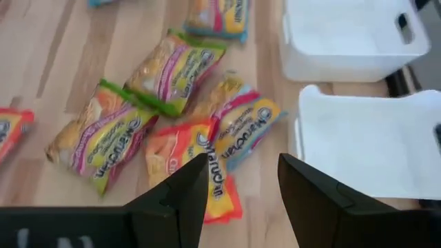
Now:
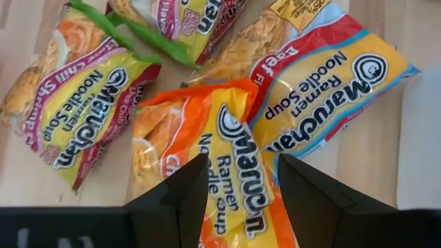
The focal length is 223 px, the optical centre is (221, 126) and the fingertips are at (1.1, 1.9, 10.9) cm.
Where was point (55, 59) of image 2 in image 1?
[93, 115]
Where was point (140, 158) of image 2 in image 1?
[153, 165]
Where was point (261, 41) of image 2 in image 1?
[214, 102]
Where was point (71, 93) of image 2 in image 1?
[106, 133]
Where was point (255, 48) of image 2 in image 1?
[211, 105]
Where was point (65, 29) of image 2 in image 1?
[99, 98]
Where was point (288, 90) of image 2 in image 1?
[228, 124]
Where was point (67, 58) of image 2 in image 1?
[101, 114]
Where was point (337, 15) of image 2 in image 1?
[248, 89]
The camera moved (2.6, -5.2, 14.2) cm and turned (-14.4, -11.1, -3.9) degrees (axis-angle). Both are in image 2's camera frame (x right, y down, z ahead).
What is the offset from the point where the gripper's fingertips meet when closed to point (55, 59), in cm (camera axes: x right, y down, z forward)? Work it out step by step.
Same point in image 1: (93, 115)
Lens distortion: small
With the camera's turn undone = (93, 115) rotated by (14.4, 11.1, 3.9) degrees = (144, 53)
Disparity in x = 144 − 55 = 89 px
Pixels from centre = 144 − 221 = -77 px
Depth = (focal length × move right − pixels from centre × move ahead) / disparity = (223 × 2.6 − (-77) × 14.2) / 89 = (579.8 − (-1093.4)) / 89 = 1673.2 / 89 = 18.8 cm
Right of the camera ≈ -14.3 cm
Down from the camera ≈ -5.7 cm
From the fingertips = (right, down, depth) − fingertips = (-14.3, -5.7, 18.8) − (1.1, 1.9, 10.9) = (-15.4, -7.6, 7.9) cm
Between the fingers? no
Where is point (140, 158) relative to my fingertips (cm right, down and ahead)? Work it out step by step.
Same point in image 1: (153, 165)
Lens distortion: small
With the camera's turn undone = (153, 165) rotated by (14.4, 11.1, 3.9) degrees = (198, 105)
Disparity in x = 198 − 140 = 58 px
Pixels from centre = 198 − 221 = -23 px
Depth = (focal length × move right − pixels from centre × move ahead) / disparity = (223 × 2.6 − (-23) × 14.2) / 58 = (579.8 − (-326.6)) / 58 = 906.4 / 58 = 15.6 cm
Right of the camera = (x − centre x) × depth / focal length = (140 − 221) × 15.6 / 223 = -5.7 cm
Down from the camera = (y − centre y) × depth / focal length = (158 − 126) × 15.6 / 223 = 2.2 cm
From the fingertips = (right, down, depth) − fingertips = (-5.7, 2.2, 15.6) − (1.1, 1.9, 10.9) = (-6.8, 0.3, 4.7) cm
Between the fingers? no
